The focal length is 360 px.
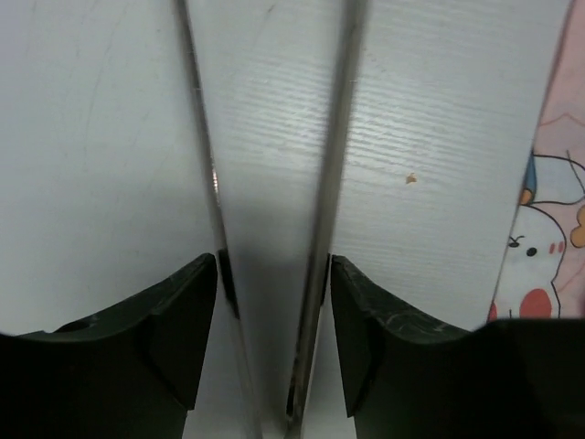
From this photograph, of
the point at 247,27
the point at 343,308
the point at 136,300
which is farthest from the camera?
the point at 247,27

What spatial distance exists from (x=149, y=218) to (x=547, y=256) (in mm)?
178

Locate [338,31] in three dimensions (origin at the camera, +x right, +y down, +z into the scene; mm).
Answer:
(22, -79, 147)

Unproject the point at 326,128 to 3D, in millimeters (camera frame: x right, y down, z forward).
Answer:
(17, -40, 152)

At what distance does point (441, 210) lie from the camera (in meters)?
0.157

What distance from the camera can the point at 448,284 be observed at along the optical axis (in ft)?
0.526

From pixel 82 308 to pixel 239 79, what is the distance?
0.121m

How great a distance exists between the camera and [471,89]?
151 millimetres

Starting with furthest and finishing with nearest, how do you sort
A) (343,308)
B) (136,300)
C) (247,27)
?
(247,27) > (343,308) > (136,300)

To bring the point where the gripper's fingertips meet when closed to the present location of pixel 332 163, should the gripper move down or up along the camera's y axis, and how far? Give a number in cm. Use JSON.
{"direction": "up", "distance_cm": 4.2}

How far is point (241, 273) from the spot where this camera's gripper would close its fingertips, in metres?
0.017

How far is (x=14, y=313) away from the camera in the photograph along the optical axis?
0.515 feet

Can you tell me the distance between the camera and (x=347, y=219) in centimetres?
15.6

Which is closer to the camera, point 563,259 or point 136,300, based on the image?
point 136,300

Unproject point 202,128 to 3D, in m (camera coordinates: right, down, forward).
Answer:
(-0.035, -0.040, 0.150)

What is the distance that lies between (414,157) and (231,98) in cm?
8.2

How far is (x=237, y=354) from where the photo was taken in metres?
0.163

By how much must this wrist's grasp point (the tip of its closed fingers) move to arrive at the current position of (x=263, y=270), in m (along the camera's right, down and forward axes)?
(-0.004, 0.004, 0.008)

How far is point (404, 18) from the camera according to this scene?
0.147 m

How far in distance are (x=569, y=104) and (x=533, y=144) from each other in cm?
2.2

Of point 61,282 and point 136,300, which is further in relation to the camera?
point 61,282

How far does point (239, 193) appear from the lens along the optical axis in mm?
154

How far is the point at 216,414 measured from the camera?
0.165 meters

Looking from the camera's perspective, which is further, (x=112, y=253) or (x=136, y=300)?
(x=112, y=253)

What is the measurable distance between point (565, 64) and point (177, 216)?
17.8cm

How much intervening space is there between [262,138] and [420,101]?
0.069 meters

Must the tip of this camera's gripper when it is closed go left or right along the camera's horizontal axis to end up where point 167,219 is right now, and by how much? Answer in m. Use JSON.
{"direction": "left", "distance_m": 0.045}
